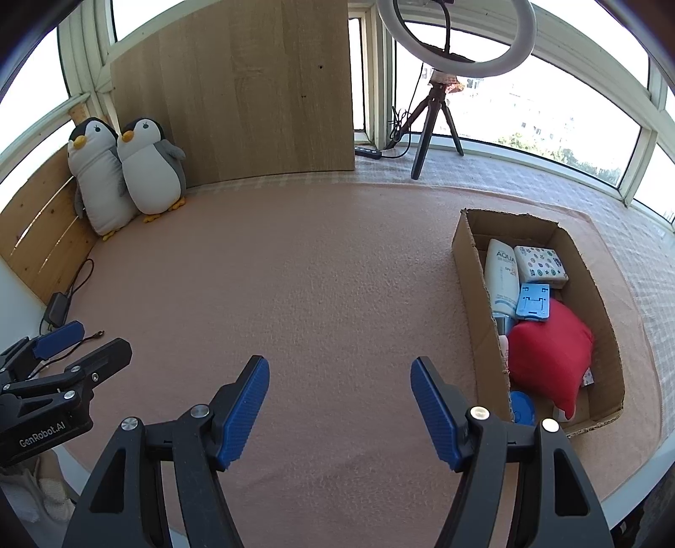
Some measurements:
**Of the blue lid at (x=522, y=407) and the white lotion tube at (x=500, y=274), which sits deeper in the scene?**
white lotion tube

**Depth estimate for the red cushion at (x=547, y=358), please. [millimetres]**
165

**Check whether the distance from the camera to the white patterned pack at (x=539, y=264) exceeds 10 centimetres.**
Yes.

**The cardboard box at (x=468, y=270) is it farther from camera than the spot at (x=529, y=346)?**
Yes.

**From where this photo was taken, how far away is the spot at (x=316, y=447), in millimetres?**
197

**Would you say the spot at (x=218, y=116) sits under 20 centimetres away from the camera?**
No.

